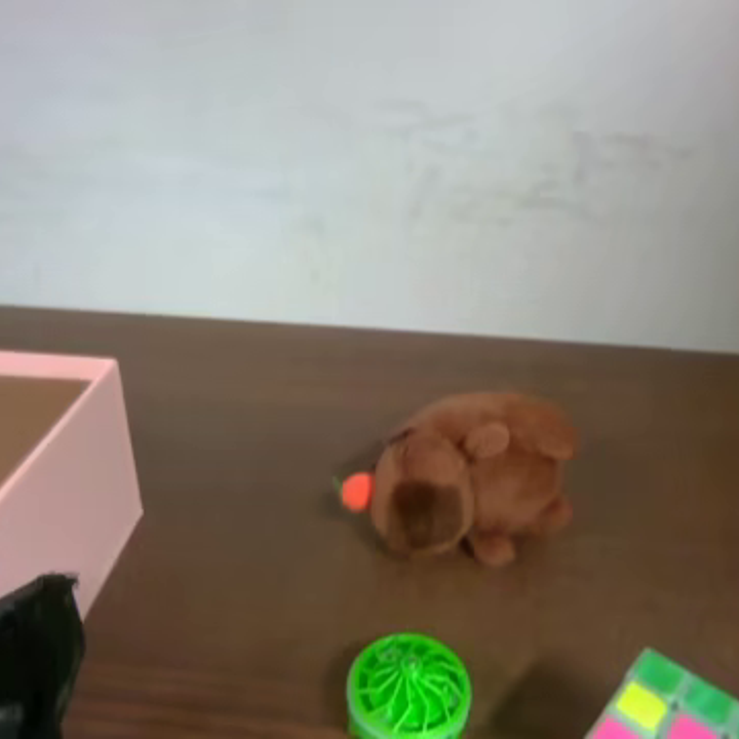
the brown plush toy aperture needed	101 mm
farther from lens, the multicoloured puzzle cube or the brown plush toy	The brown plush toy
